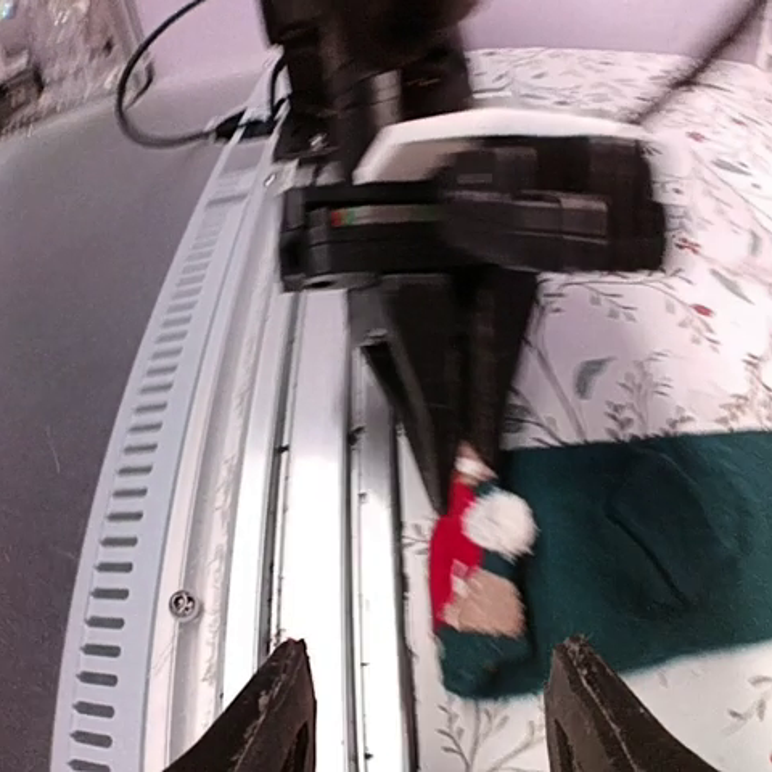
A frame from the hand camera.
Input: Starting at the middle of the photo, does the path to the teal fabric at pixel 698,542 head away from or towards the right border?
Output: towards
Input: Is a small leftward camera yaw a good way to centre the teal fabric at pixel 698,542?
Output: no
